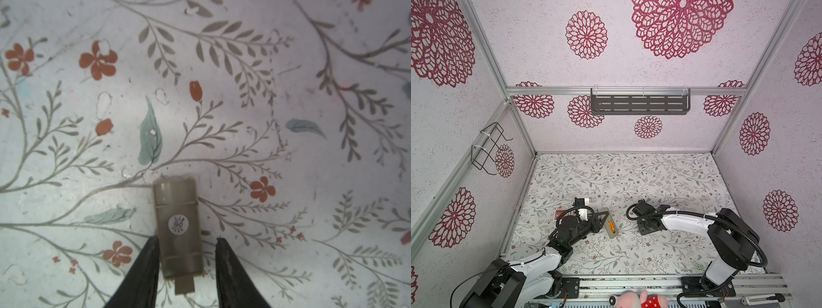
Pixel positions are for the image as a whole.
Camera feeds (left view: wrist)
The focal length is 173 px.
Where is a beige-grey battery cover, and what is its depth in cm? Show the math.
Position in the image: (179, 226)
Edge pixels: (173, 179), (185, 293)
Size in the image = √((185 − 173)² + (293 − 179)²) = 115 px
Physical size ≈ 6.2 cm
Depth = focal length × physical size ÷ size in the image = 173 × 6.2 ÷ 115 = 9.3 cm
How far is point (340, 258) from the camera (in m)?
0.107
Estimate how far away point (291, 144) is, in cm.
9.5
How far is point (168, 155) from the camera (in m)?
0.091
